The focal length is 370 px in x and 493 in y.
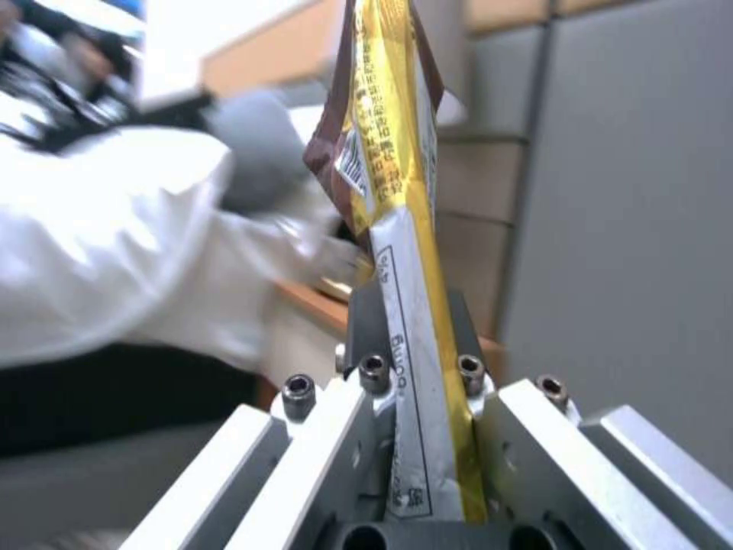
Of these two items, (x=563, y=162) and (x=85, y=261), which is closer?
(x=85, y=261)

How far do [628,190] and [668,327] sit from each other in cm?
16.1

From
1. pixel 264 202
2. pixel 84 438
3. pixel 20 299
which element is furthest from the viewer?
pixel 264 202

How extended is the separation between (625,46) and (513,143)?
0.20 m

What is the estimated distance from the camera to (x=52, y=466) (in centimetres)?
57.8

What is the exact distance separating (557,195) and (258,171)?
57.0 cm

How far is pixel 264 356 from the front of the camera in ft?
2.27

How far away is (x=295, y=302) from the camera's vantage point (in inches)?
23.83

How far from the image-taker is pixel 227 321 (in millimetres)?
742

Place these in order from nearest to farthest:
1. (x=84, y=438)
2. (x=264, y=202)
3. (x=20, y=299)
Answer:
(x=20, y=299) < (x=84, y=438) < (x=264, y=202)

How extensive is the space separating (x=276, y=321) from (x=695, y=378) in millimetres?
631

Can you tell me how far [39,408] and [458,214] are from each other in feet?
2.52

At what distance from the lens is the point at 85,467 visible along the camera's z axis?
60.6cm

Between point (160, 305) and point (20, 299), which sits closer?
point (20, 299)

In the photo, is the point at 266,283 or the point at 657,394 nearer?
the point at 657,394

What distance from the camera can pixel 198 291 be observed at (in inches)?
27.71

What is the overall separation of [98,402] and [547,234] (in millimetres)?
805

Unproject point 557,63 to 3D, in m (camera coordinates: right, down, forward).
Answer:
(0.335, -0.274, 0.638)

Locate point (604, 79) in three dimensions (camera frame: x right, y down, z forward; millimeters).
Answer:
(381, -232, 583)

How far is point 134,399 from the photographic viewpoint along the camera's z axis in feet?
2.17

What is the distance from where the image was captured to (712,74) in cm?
49.0

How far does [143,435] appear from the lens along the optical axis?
0.68m

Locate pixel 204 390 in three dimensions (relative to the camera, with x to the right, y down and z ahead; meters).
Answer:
(-0.328, 0.179, 0.750)
